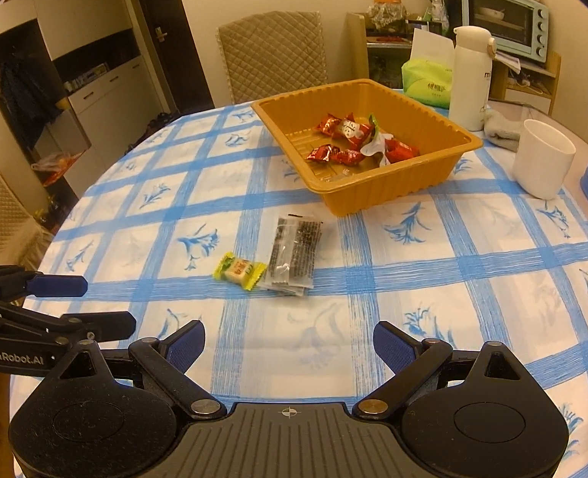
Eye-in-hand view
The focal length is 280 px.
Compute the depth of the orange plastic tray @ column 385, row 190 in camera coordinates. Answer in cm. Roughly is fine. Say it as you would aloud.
twenty-nine centimetres

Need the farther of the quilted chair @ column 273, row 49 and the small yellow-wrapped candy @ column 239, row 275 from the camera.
the quilted chair

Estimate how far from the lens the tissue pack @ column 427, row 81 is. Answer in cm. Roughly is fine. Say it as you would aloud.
forty-six centimetres

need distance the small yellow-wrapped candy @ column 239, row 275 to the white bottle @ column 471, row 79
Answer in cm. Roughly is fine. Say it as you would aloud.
forty-six centimetres

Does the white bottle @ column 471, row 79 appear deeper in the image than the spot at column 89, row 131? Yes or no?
no

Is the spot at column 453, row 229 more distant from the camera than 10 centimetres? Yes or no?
yes

